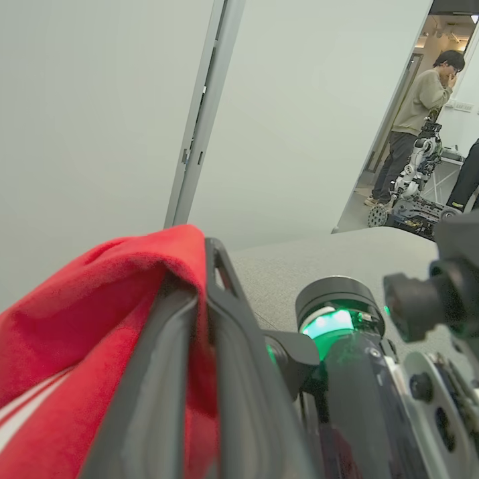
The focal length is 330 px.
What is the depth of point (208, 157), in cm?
85.3
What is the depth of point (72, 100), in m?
0.581
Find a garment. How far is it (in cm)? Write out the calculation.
Position in the image: (385, 175)
Edge pixels: (381, 201), (404, 133)
Size in the image = √((404 - 381)² + (201 - 133)²) = 72 px
Physical size ≈ 60.1 cm
Distance = focal length × physical size / size in the image = 330 × 60.1 / 72 = 275.5 cm
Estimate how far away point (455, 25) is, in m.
3.420
